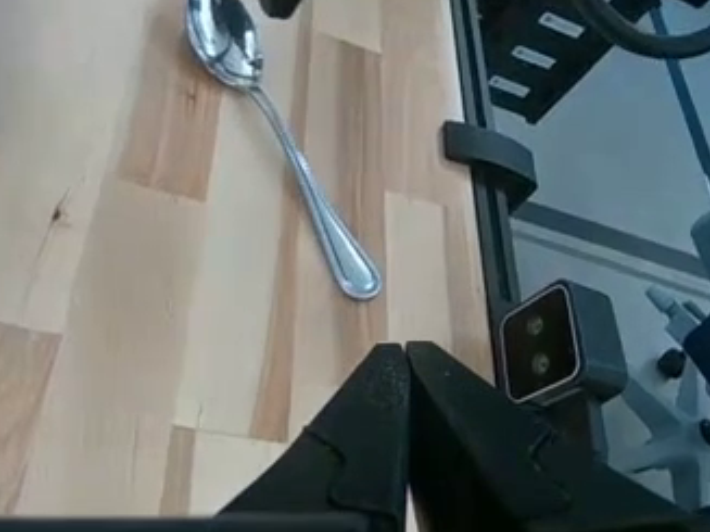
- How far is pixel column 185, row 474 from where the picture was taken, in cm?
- It's 24.5 centimetres away.
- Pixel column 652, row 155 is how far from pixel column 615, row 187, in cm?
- I get 26.3 centimetres.
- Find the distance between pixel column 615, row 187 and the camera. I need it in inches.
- It's roughly 74.3 inches from the lens.
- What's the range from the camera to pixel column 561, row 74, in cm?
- Close to 70.0 centimetres.
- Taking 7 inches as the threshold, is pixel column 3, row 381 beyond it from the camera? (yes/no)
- yes
